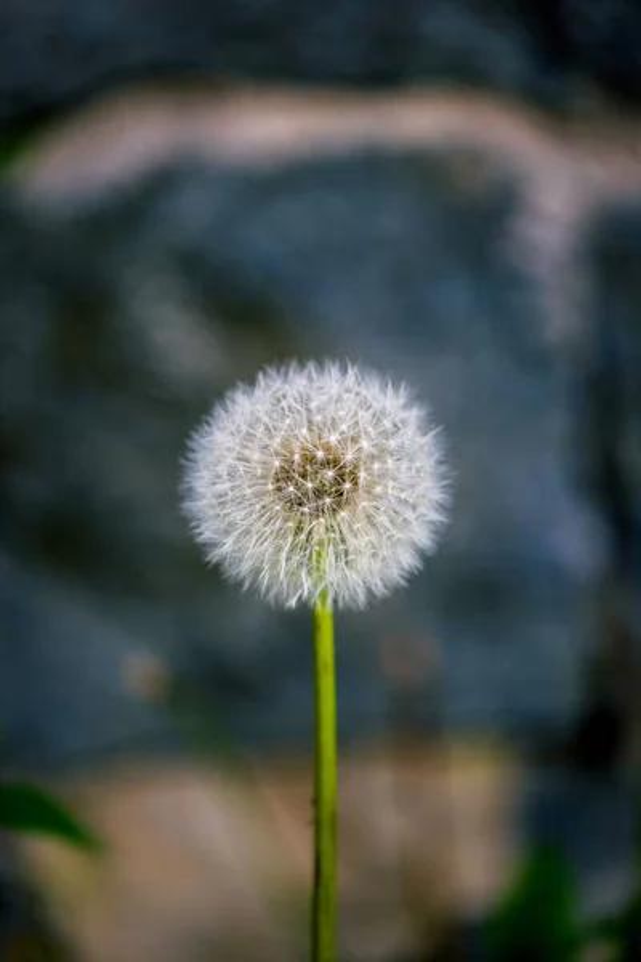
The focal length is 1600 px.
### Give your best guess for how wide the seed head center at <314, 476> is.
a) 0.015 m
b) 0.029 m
a) 0.015 m

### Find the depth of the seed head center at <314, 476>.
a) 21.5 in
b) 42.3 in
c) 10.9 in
c) 10.9 in

